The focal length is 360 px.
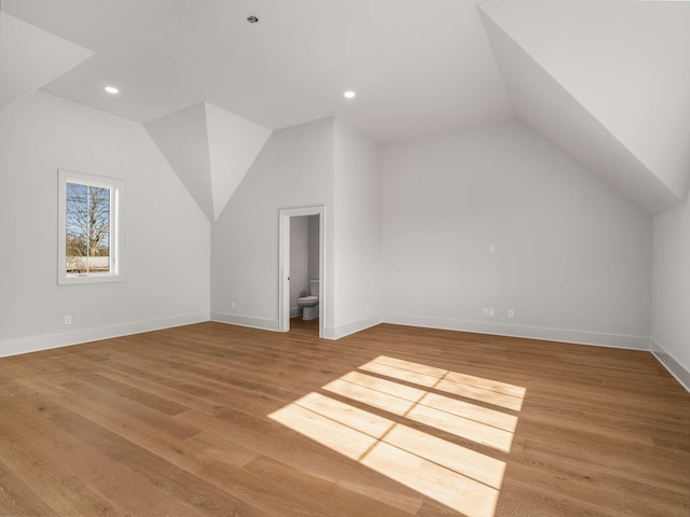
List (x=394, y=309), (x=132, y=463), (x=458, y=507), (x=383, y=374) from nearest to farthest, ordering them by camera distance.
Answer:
(x=458, y=507), (x=132, y=463), (x=383, y=374), (x=394, y=309)

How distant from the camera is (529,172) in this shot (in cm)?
532

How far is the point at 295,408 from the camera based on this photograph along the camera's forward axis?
286cm

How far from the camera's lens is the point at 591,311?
491 cm

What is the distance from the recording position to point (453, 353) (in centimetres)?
449

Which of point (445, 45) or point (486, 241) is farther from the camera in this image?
point (486, 241)

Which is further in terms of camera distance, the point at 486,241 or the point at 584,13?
the point at 486,241

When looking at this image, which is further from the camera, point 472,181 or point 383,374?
point 472,181

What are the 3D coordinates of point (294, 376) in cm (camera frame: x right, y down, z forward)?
(-50, 119, 363)

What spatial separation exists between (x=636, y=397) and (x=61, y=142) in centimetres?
707

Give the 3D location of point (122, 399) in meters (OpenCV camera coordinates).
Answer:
(-1.87, 1.18, 3.05)

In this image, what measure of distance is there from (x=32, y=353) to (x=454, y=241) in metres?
5.99

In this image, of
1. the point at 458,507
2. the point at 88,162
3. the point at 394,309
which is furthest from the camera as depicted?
the point at 394,309

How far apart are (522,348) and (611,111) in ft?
9.67

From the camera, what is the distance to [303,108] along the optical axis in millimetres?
4969

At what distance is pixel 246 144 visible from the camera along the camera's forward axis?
5.79 m

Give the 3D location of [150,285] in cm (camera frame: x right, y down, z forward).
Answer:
(-315, 44, 585)

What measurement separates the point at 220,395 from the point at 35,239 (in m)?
3.51

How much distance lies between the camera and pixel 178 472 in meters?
2.01

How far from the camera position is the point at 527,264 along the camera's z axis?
17.5 ft

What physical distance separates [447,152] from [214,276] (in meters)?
4.70

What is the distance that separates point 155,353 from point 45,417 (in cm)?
180

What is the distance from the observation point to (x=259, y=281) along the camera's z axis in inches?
240
